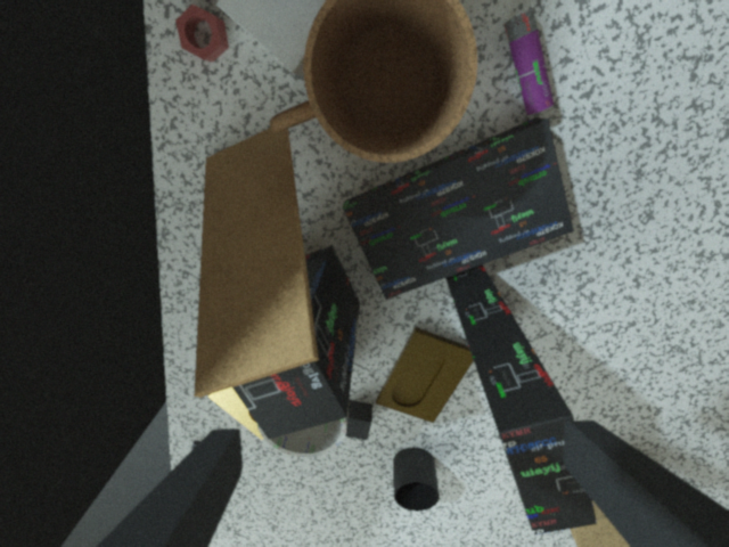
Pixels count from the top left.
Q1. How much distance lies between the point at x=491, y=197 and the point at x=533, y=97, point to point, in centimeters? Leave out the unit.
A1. 8.1

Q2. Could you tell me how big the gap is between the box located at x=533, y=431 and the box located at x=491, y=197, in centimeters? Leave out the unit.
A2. 0.4

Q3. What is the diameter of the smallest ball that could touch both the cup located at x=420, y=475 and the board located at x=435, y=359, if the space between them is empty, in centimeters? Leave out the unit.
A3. 5.3

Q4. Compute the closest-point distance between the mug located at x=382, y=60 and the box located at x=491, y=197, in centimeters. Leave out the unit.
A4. 3.0

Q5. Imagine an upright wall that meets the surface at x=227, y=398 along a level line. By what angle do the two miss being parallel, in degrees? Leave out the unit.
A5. 90

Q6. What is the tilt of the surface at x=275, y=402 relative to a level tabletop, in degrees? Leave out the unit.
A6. 0

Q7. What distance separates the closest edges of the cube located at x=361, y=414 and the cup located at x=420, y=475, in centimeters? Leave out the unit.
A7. 6.4

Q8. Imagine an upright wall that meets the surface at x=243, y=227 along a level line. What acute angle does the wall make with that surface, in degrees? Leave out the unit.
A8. 36

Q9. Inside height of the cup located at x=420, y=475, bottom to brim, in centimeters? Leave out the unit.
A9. 3.9

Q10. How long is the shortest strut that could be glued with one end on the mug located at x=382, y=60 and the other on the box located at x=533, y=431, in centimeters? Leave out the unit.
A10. 13.1

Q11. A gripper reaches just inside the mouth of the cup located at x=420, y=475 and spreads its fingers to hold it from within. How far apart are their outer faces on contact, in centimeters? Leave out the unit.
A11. 5.2

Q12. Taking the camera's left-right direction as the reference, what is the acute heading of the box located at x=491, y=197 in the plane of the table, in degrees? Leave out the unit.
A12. 24

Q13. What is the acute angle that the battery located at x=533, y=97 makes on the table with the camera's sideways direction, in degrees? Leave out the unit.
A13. 66

